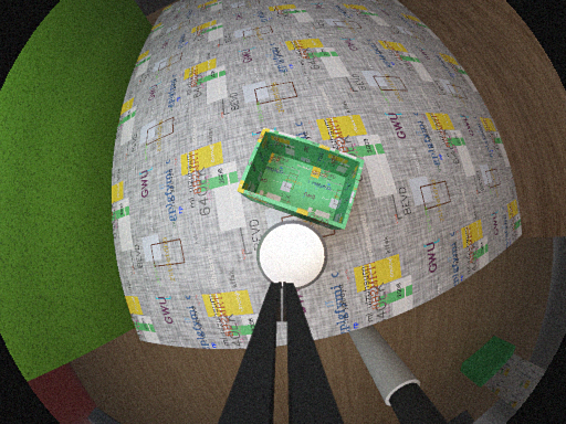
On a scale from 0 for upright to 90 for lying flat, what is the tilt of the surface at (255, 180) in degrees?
2
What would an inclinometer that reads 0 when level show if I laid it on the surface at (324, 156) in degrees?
90
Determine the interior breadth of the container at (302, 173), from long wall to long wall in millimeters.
80
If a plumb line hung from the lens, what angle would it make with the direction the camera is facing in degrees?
6
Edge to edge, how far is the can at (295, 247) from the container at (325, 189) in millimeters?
10
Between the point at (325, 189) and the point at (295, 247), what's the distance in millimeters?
149
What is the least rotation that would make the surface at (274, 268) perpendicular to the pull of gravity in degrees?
0
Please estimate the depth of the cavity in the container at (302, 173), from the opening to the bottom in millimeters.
72
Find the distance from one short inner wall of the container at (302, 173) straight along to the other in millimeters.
125
